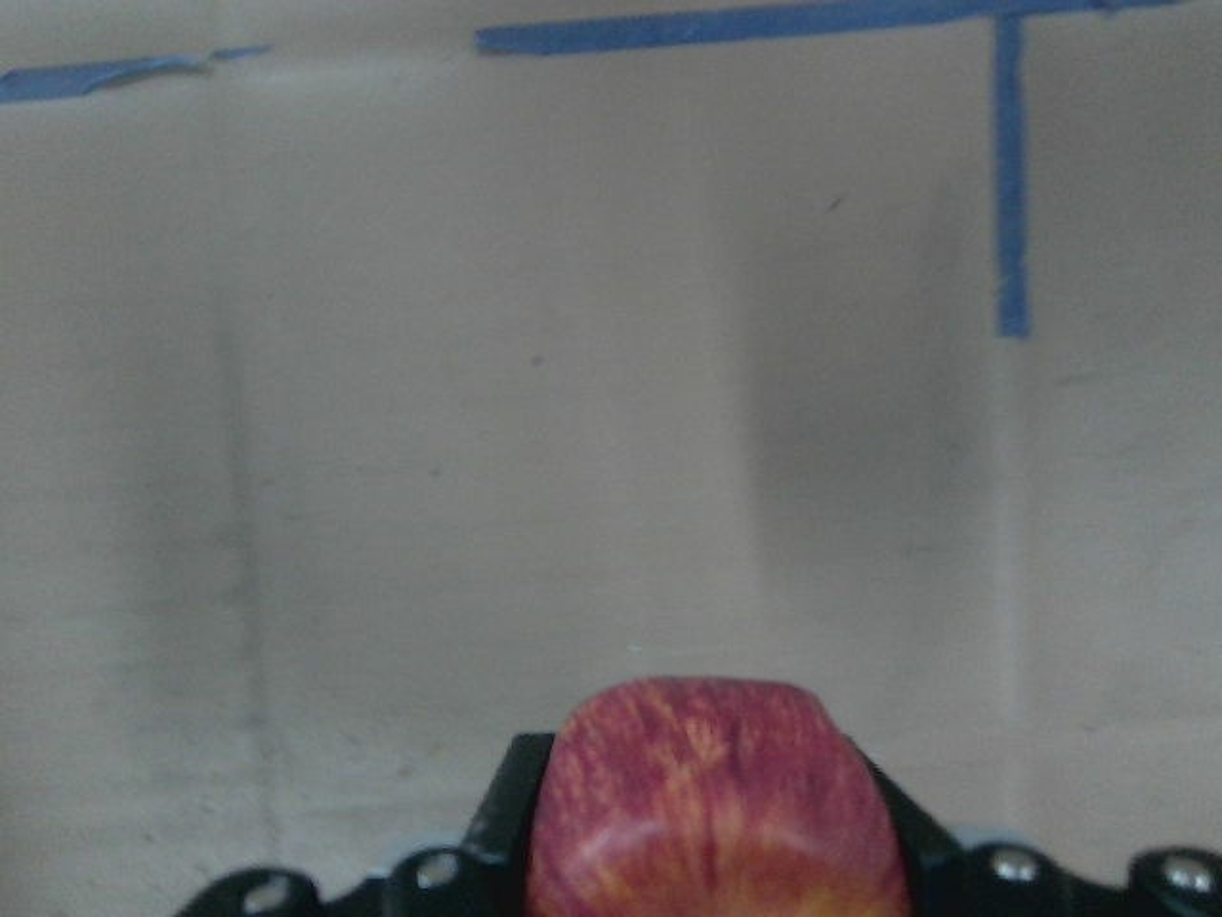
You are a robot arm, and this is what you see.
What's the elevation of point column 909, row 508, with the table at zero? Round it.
Its height is 0cm.
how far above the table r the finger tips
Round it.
The tips are 12cm up.
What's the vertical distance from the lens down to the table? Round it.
The camera is at 28cm.
